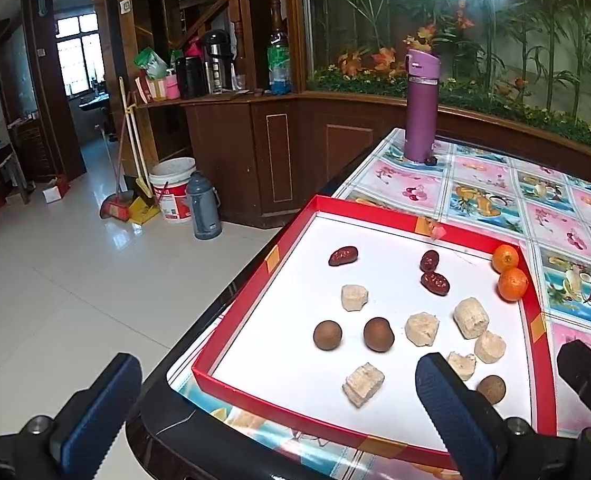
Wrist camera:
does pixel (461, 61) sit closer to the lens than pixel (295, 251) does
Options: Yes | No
No
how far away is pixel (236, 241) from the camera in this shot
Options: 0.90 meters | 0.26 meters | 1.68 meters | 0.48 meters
1.68 meters
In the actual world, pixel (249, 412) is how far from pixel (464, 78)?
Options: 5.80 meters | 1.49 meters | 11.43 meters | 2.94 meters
1.49 meters
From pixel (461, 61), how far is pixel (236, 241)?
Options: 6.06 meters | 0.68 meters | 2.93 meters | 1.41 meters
1.41 meters
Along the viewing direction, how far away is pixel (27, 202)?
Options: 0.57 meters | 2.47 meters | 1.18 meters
2.47 meters
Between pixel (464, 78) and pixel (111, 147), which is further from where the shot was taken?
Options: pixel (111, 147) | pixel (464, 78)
pixel (111, 147)
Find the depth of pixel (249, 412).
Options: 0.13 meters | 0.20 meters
0.20 meters
